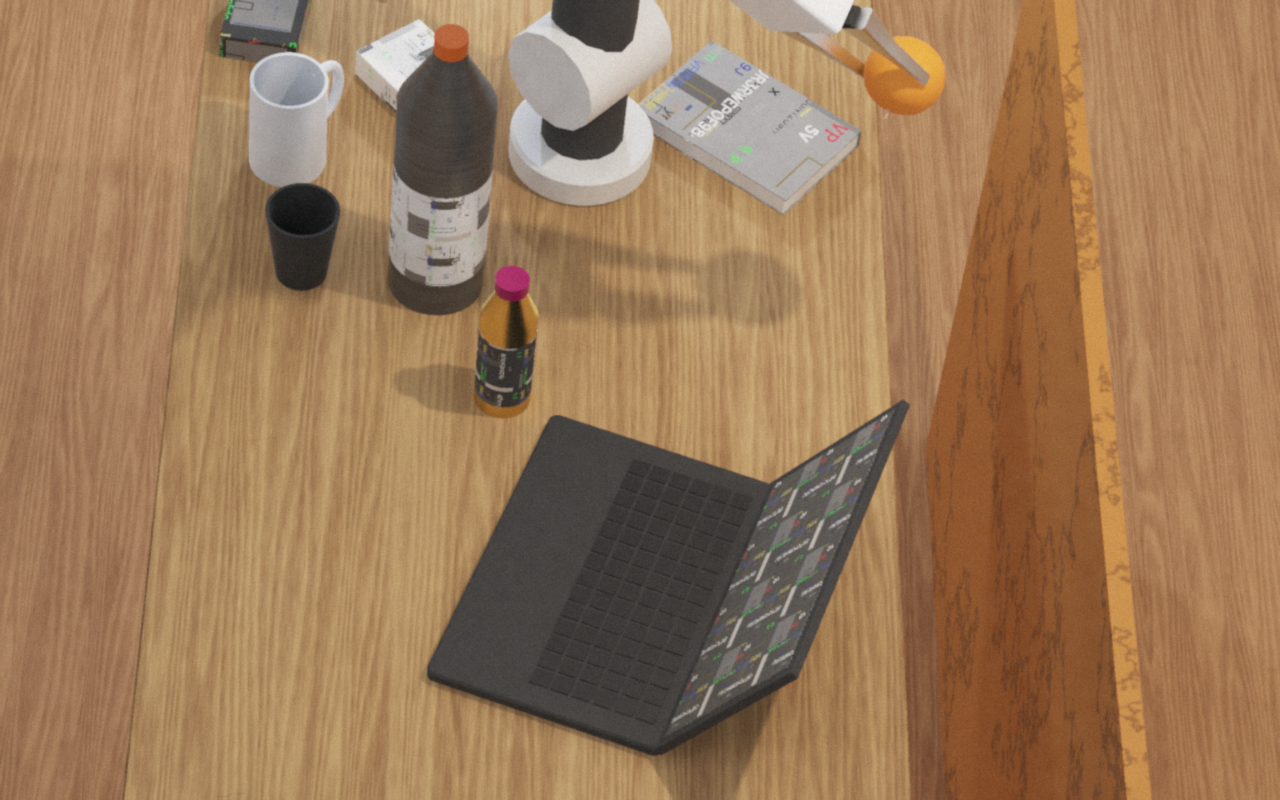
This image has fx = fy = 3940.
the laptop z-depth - 11.1 ft
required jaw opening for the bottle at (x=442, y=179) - 0.3 ft
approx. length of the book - 0.6 ft
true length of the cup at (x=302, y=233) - 0.3 ft
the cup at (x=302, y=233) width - 0.2 ft
